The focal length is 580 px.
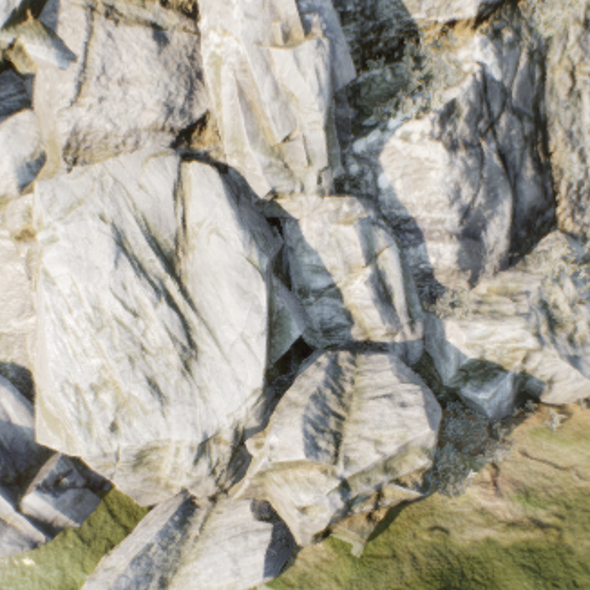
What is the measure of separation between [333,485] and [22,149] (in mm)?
8896

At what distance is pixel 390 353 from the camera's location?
11490mm

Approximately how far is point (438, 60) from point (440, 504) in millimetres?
8855

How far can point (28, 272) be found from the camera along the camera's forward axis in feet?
38.6

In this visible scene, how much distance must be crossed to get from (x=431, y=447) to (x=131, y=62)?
9.15 meters

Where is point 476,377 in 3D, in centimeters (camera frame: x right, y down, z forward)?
(376, 183, 1232)

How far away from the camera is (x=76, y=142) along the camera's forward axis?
11.5 meters

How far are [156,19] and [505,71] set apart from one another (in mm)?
7059

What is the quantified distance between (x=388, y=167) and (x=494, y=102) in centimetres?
259

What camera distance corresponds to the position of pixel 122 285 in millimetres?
10827

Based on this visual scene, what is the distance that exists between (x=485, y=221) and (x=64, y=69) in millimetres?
8944

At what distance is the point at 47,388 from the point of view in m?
10.9

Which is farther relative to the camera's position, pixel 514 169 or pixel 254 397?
pixel 514 169

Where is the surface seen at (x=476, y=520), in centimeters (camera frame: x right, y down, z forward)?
(353, 446, 1104)

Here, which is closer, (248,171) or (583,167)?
(248,171)

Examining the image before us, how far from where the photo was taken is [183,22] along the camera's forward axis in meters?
11.9

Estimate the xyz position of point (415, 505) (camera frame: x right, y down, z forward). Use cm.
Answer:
(242, 433, 1141)

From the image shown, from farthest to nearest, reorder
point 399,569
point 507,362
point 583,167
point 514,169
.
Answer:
point 583,167
point 514,169
point 507,362
point 399,569

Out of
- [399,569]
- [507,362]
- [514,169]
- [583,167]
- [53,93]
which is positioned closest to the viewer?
[399,569]

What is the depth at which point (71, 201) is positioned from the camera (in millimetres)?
11411

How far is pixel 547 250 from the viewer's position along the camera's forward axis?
13.6m

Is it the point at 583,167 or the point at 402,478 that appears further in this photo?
the point at 583,167

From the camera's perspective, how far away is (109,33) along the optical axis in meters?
11.6
